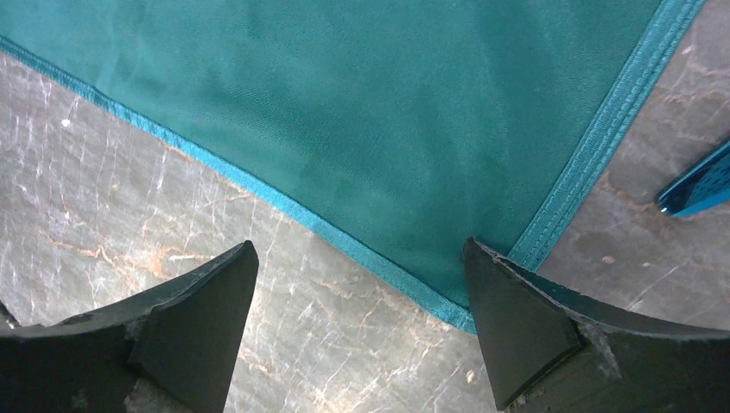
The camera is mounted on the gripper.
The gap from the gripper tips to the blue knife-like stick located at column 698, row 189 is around 118 mm.
